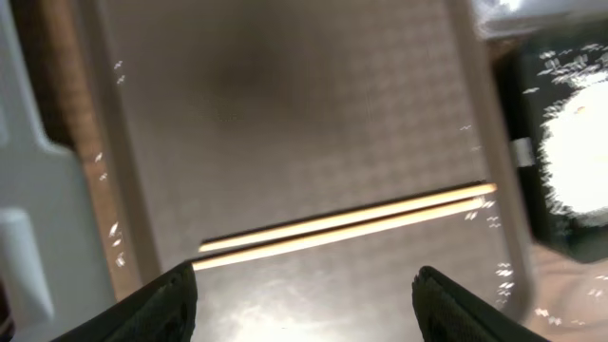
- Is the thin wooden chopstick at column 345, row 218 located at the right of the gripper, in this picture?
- yes
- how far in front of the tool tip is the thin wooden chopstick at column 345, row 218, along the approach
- around 13.1 cm
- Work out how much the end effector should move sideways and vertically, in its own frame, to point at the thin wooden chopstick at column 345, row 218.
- 3.1 cm right, 6.8 cm down
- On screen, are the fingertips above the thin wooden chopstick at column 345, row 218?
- no
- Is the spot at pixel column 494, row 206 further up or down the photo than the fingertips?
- up
